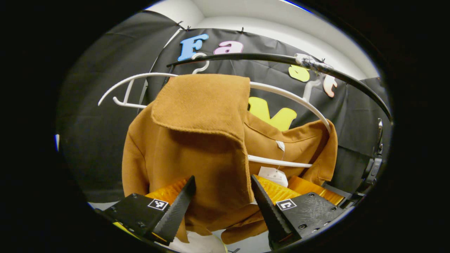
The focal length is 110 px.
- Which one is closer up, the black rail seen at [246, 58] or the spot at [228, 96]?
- The spot at [228, 96]
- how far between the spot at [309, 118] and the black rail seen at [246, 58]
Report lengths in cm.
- 66.8 centimetres
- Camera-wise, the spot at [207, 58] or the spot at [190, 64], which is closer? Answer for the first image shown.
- The spot at [207, 58]
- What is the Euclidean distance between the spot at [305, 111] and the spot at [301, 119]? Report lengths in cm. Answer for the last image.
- 6.6 centimetres
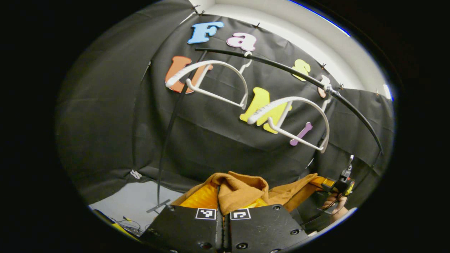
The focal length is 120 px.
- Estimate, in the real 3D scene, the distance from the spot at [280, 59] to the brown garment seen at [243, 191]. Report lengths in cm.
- 93.4 centimetres
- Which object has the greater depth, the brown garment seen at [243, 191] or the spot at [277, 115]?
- The spot at [277, 115]
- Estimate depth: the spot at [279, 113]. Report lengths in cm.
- 73.2 centimetres
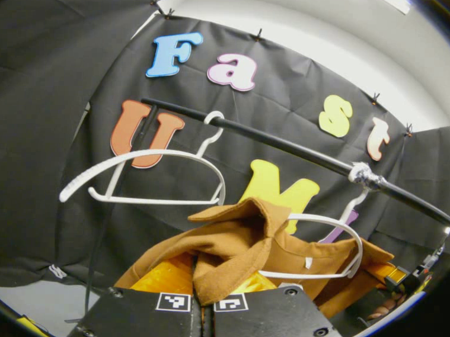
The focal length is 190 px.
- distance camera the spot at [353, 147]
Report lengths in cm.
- 74.6 centimetres
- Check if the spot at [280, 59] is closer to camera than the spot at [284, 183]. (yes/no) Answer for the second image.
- Yes
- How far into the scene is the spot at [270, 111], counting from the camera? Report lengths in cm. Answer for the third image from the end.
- 63.1 centimetres
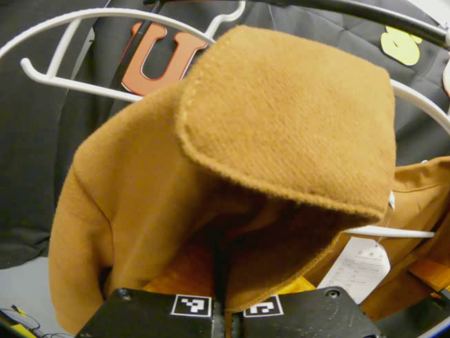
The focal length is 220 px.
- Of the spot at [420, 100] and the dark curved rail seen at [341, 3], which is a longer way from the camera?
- The dark curved rail seen at [341, 3]
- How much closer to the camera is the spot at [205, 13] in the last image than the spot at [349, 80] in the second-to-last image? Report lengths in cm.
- 20.1 centimetres
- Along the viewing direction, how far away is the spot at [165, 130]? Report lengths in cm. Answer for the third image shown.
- 71.8 centimetres
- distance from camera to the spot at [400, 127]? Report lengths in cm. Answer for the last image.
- 53.8 centimetres
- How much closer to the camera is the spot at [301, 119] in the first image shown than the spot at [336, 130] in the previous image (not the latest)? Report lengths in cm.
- 13.7 centimetres
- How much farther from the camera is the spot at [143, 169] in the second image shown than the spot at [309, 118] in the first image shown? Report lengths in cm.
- 23.4 centimetres
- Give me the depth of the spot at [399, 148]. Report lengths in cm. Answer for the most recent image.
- 55.4 centimetres
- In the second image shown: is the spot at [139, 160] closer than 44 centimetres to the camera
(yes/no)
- No
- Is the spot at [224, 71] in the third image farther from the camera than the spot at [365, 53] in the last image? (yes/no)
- Yes
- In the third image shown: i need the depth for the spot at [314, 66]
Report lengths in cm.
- 75.7 centimetres
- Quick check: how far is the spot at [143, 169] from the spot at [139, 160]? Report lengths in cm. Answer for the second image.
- 14.6 centimetres
